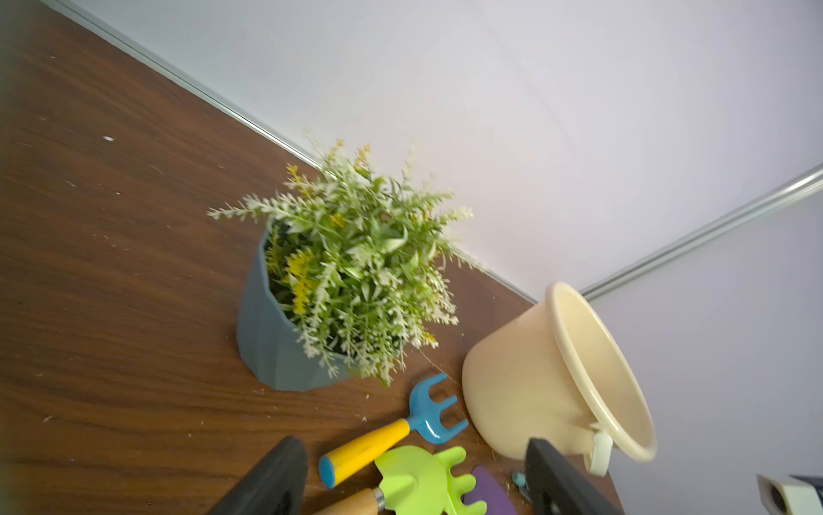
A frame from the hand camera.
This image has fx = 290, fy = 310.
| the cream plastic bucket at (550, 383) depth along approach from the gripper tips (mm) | 182 |
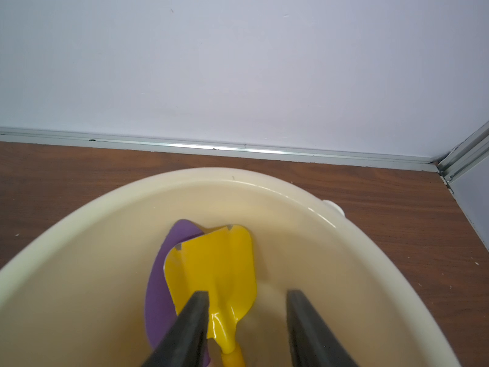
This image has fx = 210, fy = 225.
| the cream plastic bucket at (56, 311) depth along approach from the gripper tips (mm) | 9 |
